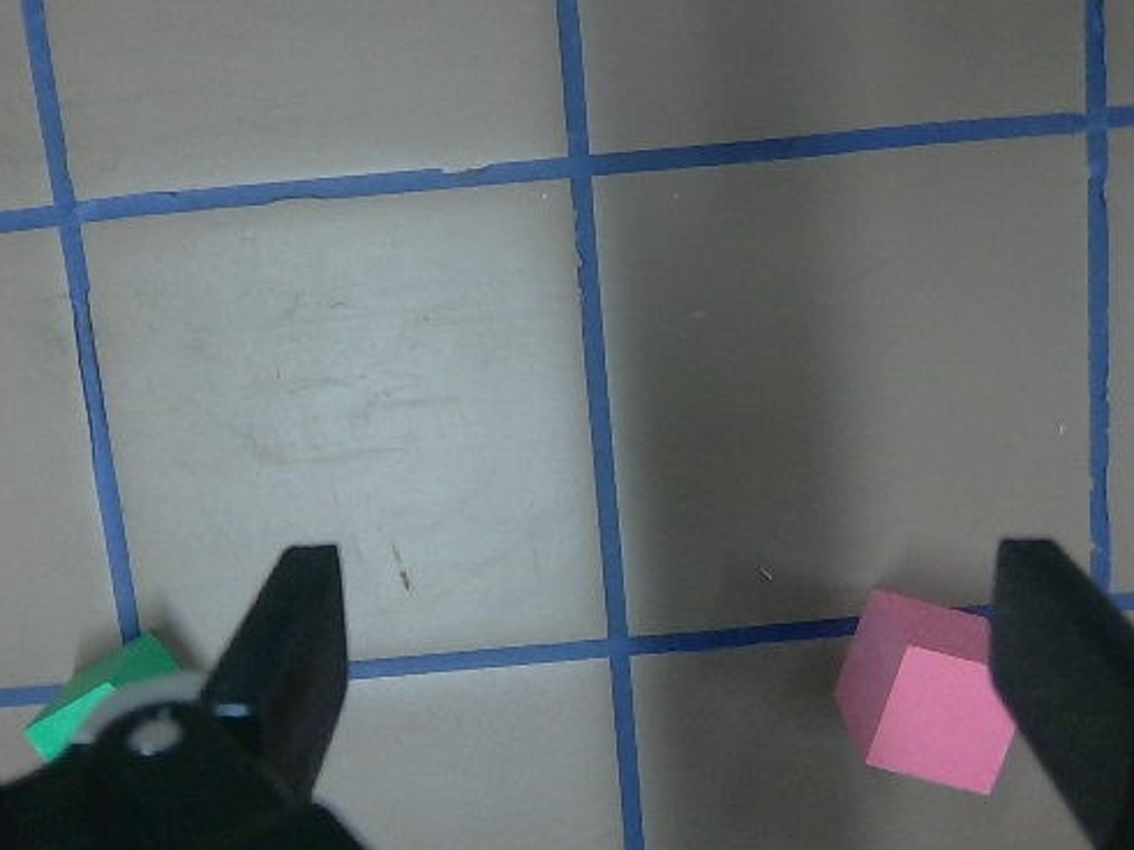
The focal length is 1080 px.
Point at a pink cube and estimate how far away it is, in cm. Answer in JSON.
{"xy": [927, 719], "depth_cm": 48.6}
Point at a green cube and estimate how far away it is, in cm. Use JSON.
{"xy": [142, 661], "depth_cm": 52.6}
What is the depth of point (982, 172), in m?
0.506
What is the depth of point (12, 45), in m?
0.496
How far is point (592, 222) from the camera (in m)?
0.510
